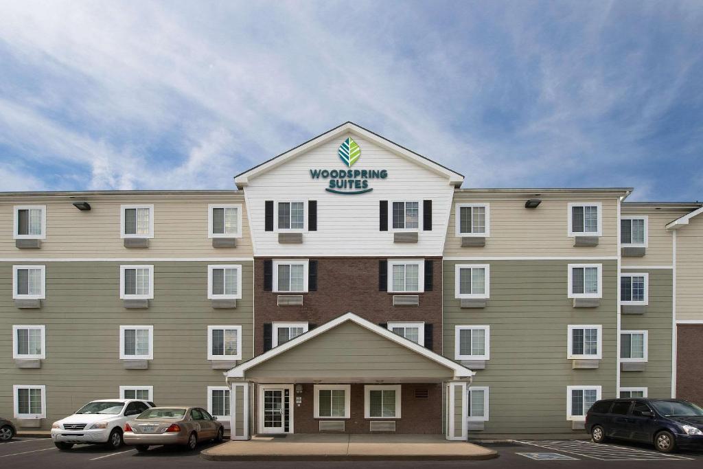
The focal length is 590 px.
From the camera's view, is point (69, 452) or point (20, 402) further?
point (20, 402)

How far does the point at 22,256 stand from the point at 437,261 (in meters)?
18.7

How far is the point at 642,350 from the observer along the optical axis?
26.6 metres

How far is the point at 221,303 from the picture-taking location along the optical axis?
26.0 meters

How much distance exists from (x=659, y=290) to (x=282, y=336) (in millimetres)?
17116

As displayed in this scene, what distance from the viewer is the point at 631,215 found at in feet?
88.7

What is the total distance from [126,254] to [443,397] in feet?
50.3

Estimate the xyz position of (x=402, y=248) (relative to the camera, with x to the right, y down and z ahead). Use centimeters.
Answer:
(223, 60, 2569)

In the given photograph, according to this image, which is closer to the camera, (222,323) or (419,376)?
(419,376)

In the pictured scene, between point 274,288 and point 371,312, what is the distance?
4.35 meters

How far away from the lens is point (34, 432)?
25.7 m

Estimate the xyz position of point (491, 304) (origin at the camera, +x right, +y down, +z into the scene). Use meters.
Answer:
(6.21, 3.10, 26.08)

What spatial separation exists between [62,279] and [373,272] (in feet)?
45.9

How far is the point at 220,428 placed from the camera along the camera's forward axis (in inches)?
886

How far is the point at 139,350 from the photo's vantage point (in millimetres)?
26203

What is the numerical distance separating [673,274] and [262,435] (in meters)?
19.5

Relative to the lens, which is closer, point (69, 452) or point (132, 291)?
point (69, 452)

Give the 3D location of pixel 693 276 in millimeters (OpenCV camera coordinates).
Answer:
(15507, 1901, 26766)

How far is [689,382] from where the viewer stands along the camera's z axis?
26.5m

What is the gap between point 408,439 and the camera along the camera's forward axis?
22.4 metres

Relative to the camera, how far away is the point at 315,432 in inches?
974
